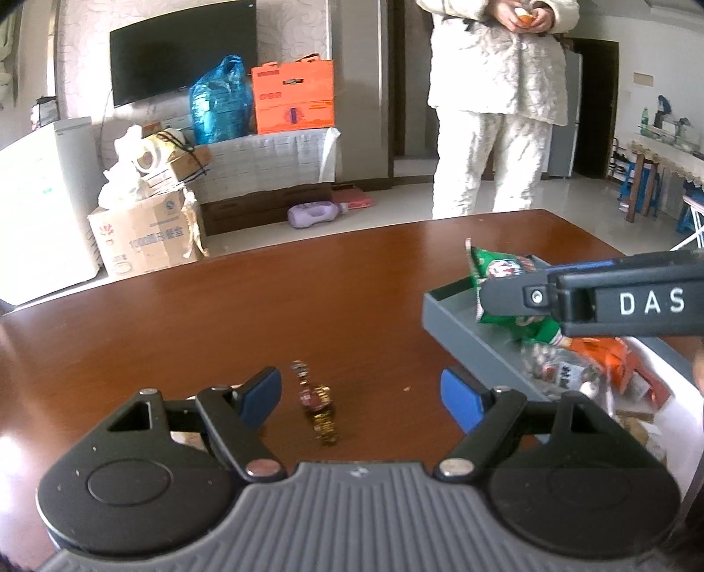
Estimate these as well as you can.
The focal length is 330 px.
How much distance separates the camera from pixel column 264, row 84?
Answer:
138.2 cm
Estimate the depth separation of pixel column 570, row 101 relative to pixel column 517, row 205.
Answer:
136.0 cm
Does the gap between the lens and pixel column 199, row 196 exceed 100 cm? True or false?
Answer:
True
